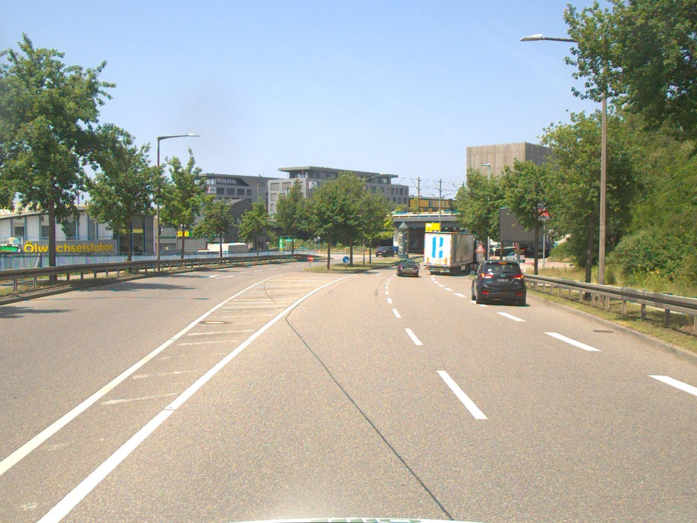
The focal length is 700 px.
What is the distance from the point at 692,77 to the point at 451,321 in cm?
757

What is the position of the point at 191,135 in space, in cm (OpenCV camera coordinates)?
(-1013, -776, 4521)

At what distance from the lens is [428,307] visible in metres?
23.1

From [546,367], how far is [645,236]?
1201 inches

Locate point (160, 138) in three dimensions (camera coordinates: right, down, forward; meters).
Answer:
(-12.21, -7.64, 45.47)

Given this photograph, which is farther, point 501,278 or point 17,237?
point 17,237

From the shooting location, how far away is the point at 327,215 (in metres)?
61.3

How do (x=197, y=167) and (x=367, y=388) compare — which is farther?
(x=197, y=167)

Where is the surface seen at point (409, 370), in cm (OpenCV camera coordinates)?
(86, 146, 994)

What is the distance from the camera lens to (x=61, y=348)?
11373 millimetres

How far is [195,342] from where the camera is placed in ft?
41.1

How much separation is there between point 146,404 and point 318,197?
5710cm

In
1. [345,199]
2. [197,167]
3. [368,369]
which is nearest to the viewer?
[368,369]

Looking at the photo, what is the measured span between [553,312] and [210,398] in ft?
55.4

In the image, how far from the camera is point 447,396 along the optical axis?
26.4 ft

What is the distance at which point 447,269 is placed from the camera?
66.5m

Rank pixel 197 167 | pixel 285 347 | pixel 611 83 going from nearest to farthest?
pixel 285 347, pixel 611 83, pixel 197 167

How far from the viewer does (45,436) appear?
5877 millimetres

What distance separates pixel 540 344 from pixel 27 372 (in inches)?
352

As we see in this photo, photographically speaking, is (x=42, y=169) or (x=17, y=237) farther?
(x=17, y=237)

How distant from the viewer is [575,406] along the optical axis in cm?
763

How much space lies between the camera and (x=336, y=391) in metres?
8.23

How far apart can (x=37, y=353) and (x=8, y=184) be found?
55.2ft
